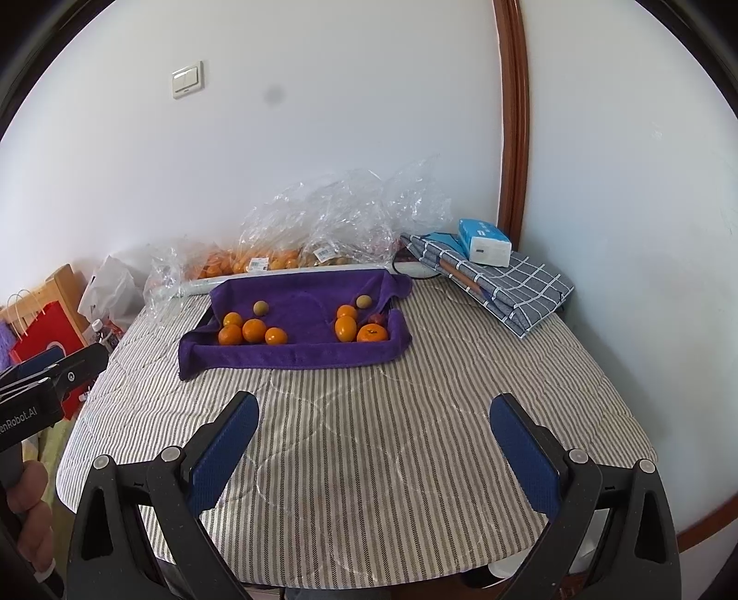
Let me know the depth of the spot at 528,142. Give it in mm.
540 millimetres.
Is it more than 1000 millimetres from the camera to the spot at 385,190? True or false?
False.
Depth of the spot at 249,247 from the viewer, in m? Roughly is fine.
0.62 metres.
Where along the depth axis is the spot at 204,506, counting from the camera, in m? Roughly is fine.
0.06 metres.
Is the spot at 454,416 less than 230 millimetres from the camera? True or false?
False.
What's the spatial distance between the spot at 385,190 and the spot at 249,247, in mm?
348 millimetres.
